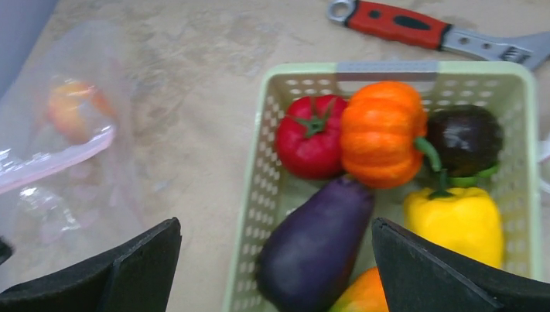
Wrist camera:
[request] depth from camera for the spot at pixel column 177, row 96
[reply] 42.7 cm.
[request] How far away does the spot at pixel column 281, row 32 sit from the point where this was shot?
[reply] 41.2 cm.
[request] How far is the spot at pixel column 534, row 102 from me, looking through this camera?
[reply] 23.3 cm.
[request] Would you say the spot at pixel column 316, row 252 is behind the spot at pixel column 282, row 188, depth-wise, from the camera's view? Return a boolean.
[reply] False
[request] How far is the spot at pixel column 282, row 188 away from the spot at pixel column 177, row 96?
[reply] 18.7 cm.
[request] Find the distance between the spot at pixel column 399, row 55 and the camera.
[reply] 36.0 cm.
[request] Work out how far the spot at pixel column 241, row 108 is from the camera's viewpoint.
[reply] 39.5 cm.
[request] What's the straight distance from the spot at pixel column 534, row 102 over to the spot at pixel column 281, row 32?
[reply] 27.5 cm.
